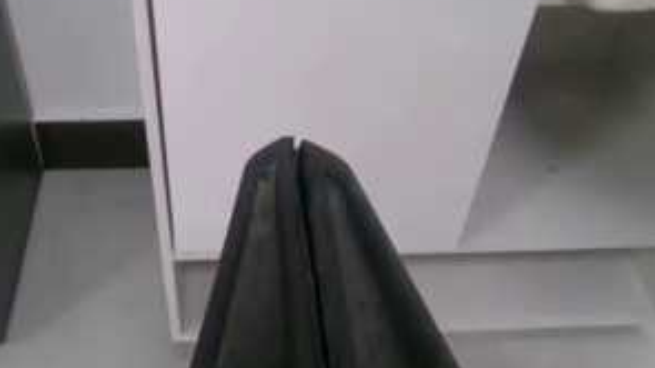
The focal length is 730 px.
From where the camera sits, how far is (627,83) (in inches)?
32.73

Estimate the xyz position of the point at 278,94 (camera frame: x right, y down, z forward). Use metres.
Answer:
(-0.037, -0.063, 0.512)

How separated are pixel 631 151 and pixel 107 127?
57.1 cm

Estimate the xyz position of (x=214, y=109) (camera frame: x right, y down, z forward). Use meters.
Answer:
(-0.083, -0.053, 0.515)

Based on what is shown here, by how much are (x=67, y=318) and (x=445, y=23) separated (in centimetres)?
48.1

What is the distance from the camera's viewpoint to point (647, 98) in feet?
2.611

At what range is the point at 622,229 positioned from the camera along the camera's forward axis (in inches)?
27.60

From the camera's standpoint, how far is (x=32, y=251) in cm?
77.3

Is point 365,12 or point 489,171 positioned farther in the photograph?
point 489,171

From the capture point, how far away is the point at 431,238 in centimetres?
63.7

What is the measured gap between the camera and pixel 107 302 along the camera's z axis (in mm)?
741

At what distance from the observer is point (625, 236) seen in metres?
0.696

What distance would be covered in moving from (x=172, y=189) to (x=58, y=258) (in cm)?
28.2

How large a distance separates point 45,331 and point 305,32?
43.4 cm

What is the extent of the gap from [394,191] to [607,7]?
0.201 metres

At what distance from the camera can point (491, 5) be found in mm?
483

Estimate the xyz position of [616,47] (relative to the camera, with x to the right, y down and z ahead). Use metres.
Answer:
(0.312, -0.150, 0.847)

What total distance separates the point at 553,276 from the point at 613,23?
28.6 centimetres

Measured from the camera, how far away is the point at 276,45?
1.586 feet

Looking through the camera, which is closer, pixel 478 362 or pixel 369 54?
pixel 369 54
